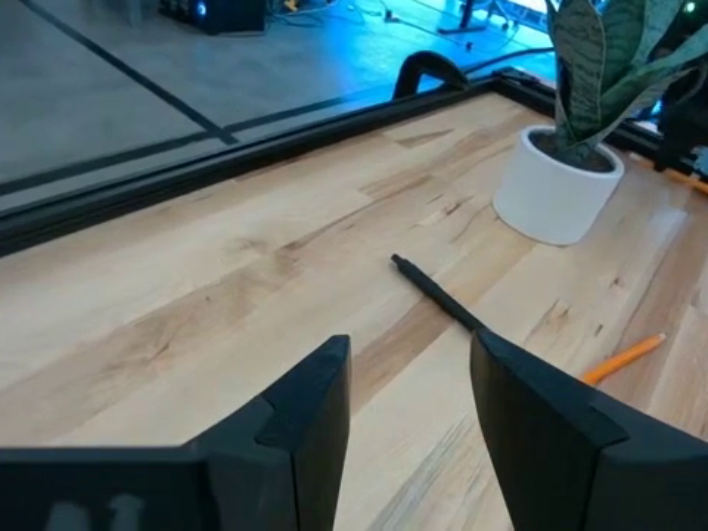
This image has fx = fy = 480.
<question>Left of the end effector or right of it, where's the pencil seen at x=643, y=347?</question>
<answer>Right.</answer>
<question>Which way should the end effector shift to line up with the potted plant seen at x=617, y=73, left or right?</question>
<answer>Right.</answer>
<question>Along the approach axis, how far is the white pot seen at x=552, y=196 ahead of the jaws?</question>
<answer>Roughly 0.318 m.</answer>
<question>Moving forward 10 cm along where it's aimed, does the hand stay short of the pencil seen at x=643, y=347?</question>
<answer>Yes.</answer>
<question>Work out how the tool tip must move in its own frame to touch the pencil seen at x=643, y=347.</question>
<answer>Right by 0.198 m, down by 0.120 m and forward by 0.219 m.</answer>
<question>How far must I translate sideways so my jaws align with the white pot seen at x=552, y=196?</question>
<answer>Right by 0.153 m.</answer>
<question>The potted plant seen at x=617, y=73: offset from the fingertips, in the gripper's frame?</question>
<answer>Right by 0.188 m, up by 0.074 m and forward by 0.310 m.</answer>
